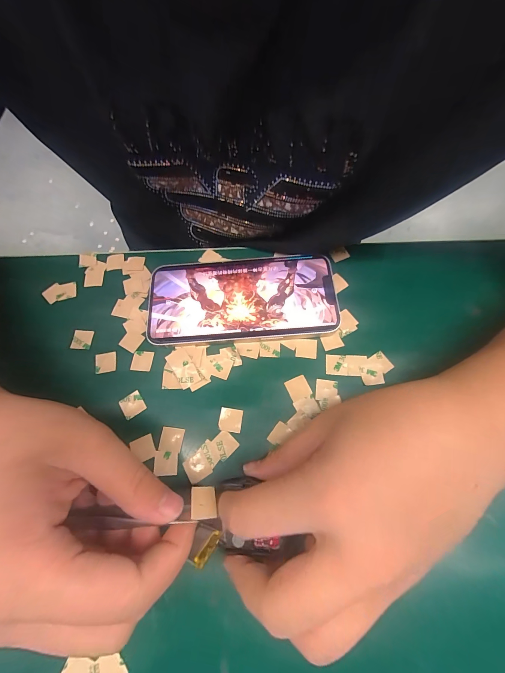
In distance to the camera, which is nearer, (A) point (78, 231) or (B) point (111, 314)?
(B) point (111, 314)

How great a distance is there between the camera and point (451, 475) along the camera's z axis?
0.403 ft

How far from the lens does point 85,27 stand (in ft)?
0.491

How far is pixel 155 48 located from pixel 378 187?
0.498ft

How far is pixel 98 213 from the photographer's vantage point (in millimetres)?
1230

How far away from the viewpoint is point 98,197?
1.275m

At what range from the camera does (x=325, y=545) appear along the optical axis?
113 mm

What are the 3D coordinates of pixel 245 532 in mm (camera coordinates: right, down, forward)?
(-3, 85, 122)

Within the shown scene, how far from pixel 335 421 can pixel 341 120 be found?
16.0 centimetres

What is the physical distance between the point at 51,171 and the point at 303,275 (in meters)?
1.641

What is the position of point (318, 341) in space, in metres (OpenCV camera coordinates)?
(0.050, 0.004, 0.212)

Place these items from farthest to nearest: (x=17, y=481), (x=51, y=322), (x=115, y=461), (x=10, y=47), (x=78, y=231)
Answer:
(x=78, y=231), (x=51, y=322), (x=10, y=47), (x=115, y=461), (x=17, y=481)

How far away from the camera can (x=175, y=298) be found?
0.222m

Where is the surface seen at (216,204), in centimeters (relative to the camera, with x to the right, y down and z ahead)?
(-3.0, -11.1, 23.7)

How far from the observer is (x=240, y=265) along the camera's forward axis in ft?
0.758

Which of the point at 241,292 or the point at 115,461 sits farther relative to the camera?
the point at 241,292

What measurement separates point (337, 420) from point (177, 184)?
0.701 ft

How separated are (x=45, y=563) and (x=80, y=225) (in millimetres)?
1378

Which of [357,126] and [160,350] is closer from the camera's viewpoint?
[357,126]

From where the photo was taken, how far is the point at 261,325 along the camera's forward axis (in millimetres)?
210

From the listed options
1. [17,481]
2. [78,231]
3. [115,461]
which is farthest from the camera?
[78,231]

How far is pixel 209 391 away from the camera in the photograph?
7.89 inches

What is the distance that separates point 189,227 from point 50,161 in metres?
1.571
